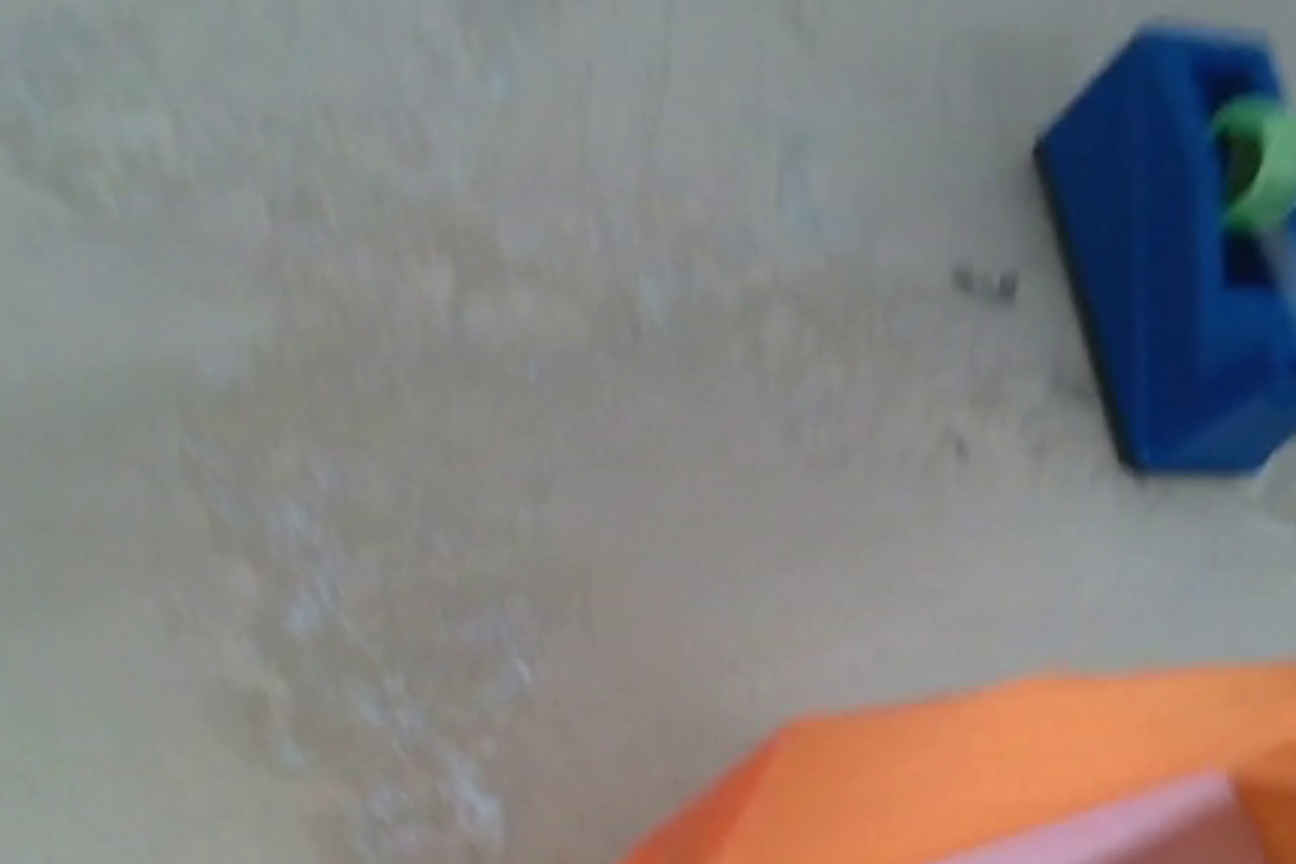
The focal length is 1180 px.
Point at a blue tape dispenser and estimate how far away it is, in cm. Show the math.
Position in the image: (1197, 246)
Opposite edges: (1145, 28), (1262, 466)
Span in the image = √((1262 − 1145)² + (466 − 28)²) = 453 px
True span ≈ 16.3 cm
Distance from the camera = focal length × true span / span in the image = 1180 × 16.3 / 453 = 42.5 cm
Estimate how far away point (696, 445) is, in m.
0.39
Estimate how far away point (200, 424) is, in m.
0.34
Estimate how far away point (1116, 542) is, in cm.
42.3
